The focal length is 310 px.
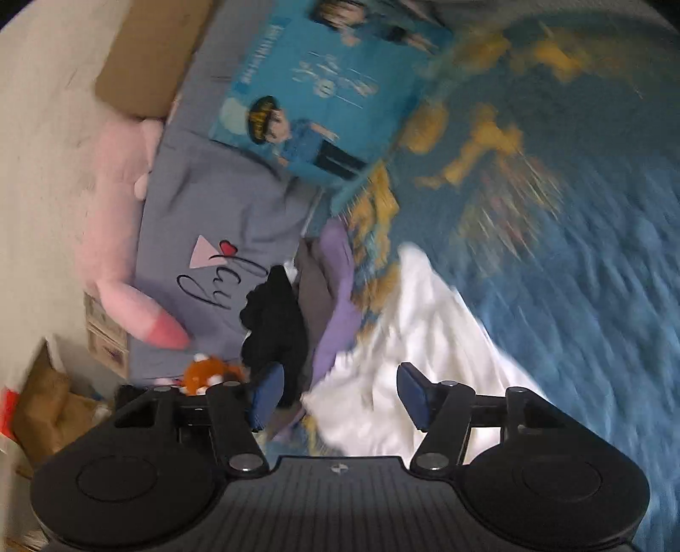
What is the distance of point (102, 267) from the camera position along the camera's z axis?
2.392 ft

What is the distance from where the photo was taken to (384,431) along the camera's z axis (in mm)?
265

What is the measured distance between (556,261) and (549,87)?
0.589 feet

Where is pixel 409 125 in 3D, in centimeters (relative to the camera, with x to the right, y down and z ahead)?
(10.5, -26.3, 42.7)

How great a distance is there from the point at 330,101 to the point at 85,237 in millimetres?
809

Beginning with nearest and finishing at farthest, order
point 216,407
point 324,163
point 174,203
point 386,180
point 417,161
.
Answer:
point 216,407
point 417,161
point 386,180
point 324,163
point 174,203

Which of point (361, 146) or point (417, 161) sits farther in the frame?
point (361, 146)

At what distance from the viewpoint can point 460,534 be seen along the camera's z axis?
0.038 metres

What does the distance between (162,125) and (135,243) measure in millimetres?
334

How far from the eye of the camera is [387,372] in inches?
10.84

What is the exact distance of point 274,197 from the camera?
0.658 meters

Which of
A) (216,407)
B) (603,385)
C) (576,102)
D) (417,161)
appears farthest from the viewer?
(417,161)

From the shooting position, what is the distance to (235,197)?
66.0cm

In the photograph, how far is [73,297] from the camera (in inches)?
35.49

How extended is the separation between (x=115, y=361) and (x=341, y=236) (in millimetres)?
1173

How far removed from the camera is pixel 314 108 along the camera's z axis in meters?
0.454

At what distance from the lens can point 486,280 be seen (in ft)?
0.781

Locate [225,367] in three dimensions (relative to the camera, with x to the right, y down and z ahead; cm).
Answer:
(-31.8, 19.3, 81.4)

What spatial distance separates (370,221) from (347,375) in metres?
0.225

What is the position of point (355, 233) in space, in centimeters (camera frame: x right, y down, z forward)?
(2.3, -9.8, 48.3)

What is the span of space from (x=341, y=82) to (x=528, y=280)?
16.62 inches

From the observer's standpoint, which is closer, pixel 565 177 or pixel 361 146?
pixel 565 177
